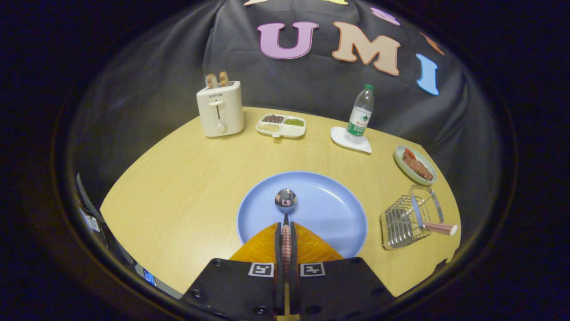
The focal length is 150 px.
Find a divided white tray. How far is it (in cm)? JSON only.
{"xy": [287, 130], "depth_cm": 43.9}
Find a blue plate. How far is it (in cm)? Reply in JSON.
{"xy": [327, 212], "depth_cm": 23.1}
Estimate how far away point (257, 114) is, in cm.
57.5
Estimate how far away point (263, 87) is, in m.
0.654
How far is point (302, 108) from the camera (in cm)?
70.7
